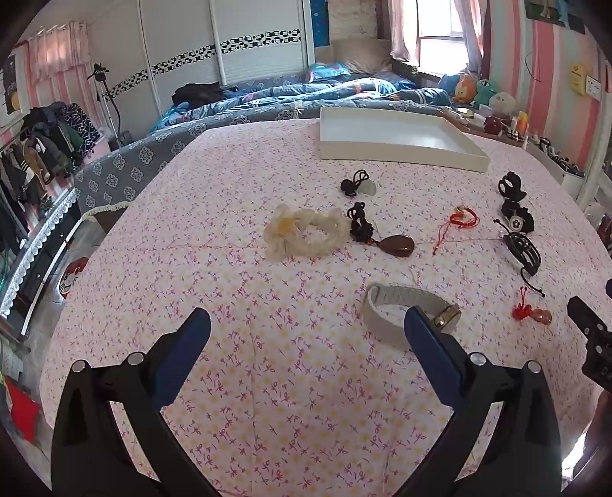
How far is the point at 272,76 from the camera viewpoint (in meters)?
2.080

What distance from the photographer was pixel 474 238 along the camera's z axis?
0.233 m

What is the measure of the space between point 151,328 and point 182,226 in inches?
5.70

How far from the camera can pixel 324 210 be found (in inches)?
11.13

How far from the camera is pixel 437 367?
7.2cm

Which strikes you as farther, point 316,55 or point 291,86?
point 316,55

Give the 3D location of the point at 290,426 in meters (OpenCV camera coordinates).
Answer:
(-0.010, 0.125, 0.126)

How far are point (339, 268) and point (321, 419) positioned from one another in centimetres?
13.6

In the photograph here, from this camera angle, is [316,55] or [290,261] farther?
[316,55]

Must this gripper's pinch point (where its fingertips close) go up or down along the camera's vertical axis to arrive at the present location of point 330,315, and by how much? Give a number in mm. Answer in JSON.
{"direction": "down", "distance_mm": 25}

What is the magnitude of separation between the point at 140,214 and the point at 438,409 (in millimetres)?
449

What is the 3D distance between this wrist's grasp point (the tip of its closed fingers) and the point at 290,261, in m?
0.103

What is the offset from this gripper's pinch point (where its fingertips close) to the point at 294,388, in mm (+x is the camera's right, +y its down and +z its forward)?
(-8, 70, 18)

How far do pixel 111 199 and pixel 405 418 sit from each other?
1389 millimetres

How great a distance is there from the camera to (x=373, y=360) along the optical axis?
158mm

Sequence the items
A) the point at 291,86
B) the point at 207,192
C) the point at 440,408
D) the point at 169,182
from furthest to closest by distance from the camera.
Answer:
the point at 291,86, the point at 169,182, the point at 207,192, the point at 440,408

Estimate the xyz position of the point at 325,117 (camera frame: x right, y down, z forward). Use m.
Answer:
(0.049, -0.310, 0.523)

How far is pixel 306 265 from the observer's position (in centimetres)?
22.7

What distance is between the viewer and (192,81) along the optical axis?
6.884 feet

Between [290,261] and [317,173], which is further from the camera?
[317,173]

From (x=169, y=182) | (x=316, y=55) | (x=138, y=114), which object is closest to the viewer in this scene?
(x=169, y=182)

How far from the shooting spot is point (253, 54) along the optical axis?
76.90 inches

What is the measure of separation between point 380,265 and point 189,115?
1.886 metres

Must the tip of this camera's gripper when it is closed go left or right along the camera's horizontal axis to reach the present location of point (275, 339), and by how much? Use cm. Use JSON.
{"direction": "left", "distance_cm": 2.3}

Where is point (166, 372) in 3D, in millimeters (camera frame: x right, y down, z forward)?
(-49, 45, 63)

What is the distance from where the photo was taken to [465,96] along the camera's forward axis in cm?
97.4

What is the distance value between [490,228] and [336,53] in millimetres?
2723
